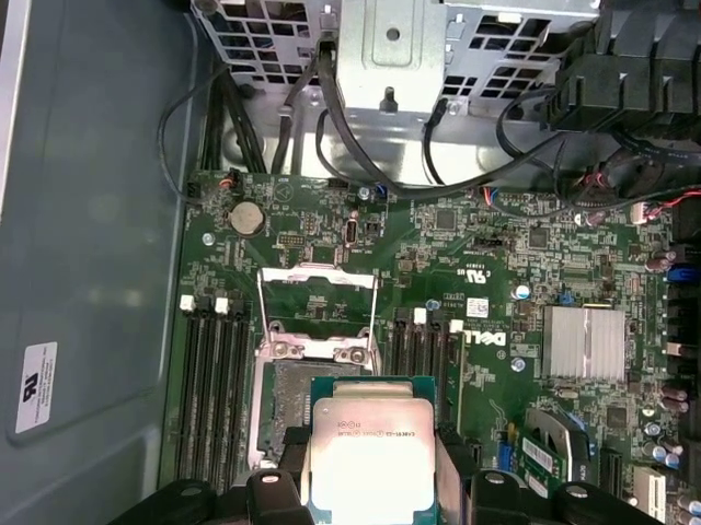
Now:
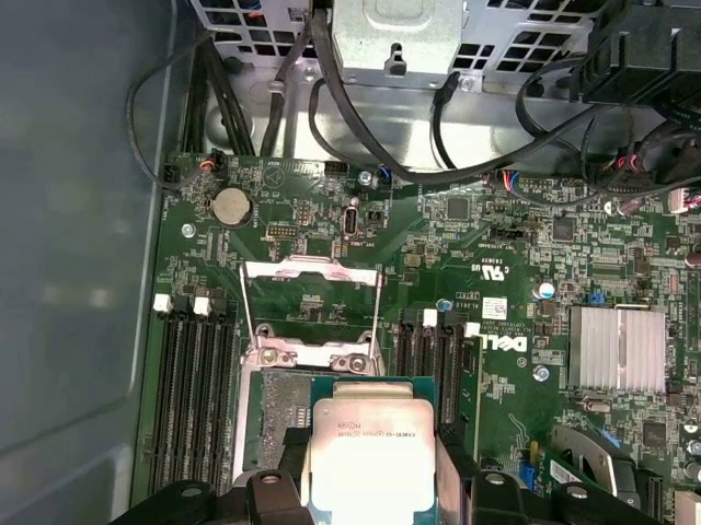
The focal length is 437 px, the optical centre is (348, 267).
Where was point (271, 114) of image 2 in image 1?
[280, 135]
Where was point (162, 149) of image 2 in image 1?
[185, 168]
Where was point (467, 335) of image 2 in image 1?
[452, 330]
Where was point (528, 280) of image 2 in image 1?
[507, 283]
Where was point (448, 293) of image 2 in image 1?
[437, 294]
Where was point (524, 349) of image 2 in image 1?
[503, 343]
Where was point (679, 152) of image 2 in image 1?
[641, 170]
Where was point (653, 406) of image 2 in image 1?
[615, 393]
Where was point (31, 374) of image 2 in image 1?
[88, 362]
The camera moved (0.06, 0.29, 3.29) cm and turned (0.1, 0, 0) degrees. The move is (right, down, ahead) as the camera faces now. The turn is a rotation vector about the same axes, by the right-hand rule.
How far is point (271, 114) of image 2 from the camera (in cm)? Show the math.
In image 1: (280, 135)
Lens distortion: small
Corrected for the turn = (280, 135) rotated by (-0.1, 0, 0) degrees = (280, 136)
Parallax in y = 136 - 114 = 22 px
Pixels from centre = 136 - 267 = -131 px
Depth = (focal length * move down - pixels from centre * move ahead) / parallax = (437 * 0.29 - (-131) * 3.29) / 22 = (126.73 - (-430.99)) / 22 = 557.72 / 22 = 25.4 cm
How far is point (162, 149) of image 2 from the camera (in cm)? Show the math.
In image 1: (185, 168)
Lens distortion: small
Corrected for the turn = (185, 168) rotated by (-0.1, 0, 0) degrees = (185, 169)
Parallax in x = 185 - 162 = 23 px
Pixels from centre = 185 - 348 = -163 px
Depth = (focal length * move right - pixels from centre * move ahead) / parallax = (437 * 0.06 - (-163) * 3.29) / 23 = (26.22 - (-536.27)) / 23 = 562.49 / 23 = 24.5 cm
